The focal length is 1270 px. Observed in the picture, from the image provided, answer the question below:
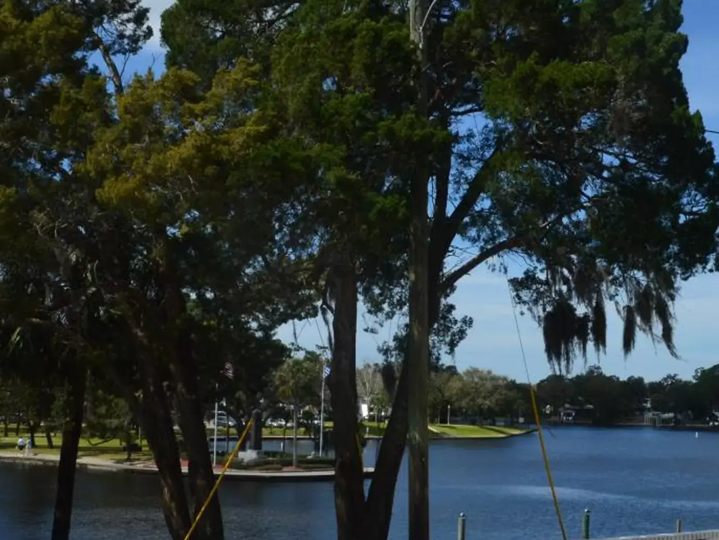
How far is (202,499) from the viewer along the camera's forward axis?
2089 cm

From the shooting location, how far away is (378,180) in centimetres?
1804

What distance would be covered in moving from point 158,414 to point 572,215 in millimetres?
7346

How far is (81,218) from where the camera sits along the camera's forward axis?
18.0m

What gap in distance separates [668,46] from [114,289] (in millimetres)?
9066

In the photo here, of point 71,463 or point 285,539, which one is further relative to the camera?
point 285,539

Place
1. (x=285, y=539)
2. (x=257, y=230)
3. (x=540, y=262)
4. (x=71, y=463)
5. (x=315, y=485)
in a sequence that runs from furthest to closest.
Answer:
(x=315, y=485) > (x=285, y=539) > (x=71, y=463) > (x=540, y=262) > (x=257, y=230)

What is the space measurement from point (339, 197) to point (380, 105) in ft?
6.20

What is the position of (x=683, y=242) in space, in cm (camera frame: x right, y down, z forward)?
(498, -42, 1946)

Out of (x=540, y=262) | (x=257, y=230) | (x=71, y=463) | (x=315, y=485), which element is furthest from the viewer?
(x=315, y=485)

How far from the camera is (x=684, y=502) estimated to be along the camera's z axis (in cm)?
5914

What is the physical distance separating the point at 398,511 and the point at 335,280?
35.0 m

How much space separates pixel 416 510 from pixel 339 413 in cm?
273

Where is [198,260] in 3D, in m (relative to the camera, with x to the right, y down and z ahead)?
(-2.29, -0.14, 18.07)

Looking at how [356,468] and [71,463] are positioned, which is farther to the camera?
[71,463]

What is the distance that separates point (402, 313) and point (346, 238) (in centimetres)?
375

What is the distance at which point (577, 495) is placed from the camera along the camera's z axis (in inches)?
2426

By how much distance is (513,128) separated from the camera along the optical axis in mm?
18988

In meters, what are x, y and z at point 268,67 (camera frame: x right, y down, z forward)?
(-1.47, -3.25, 20.52)

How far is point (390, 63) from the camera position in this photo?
59.3ft

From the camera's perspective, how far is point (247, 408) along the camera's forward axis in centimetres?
2365

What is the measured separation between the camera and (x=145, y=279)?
20.4m

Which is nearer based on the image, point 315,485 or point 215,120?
point 215,120
